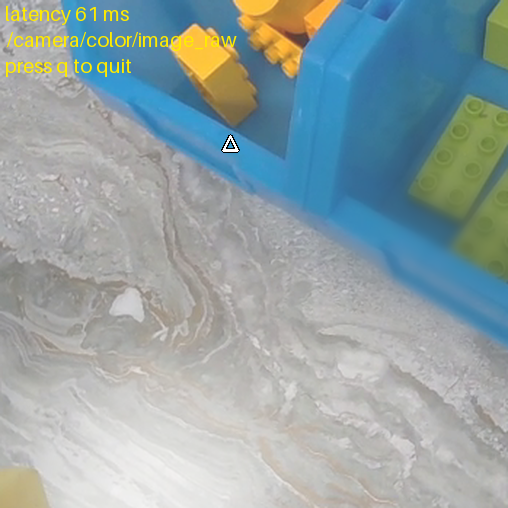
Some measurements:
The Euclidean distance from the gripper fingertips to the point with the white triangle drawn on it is 20.2 cm.
